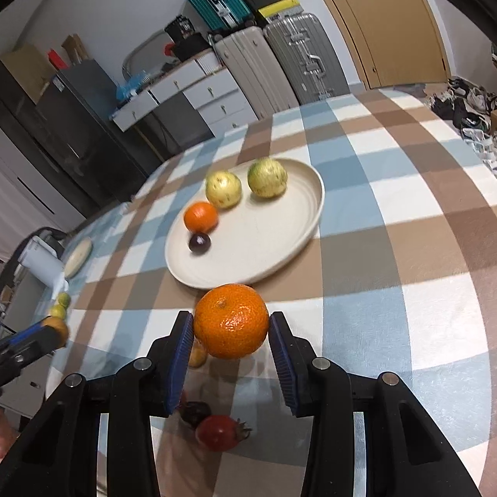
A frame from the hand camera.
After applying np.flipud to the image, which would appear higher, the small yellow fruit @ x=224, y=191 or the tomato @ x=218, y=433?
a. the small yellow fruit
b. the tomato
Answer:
b
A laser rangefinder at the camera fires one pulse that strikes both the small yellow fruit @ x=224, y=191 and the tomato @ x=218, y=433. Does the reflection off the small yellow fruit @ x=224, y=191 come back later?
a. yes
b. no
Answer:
a
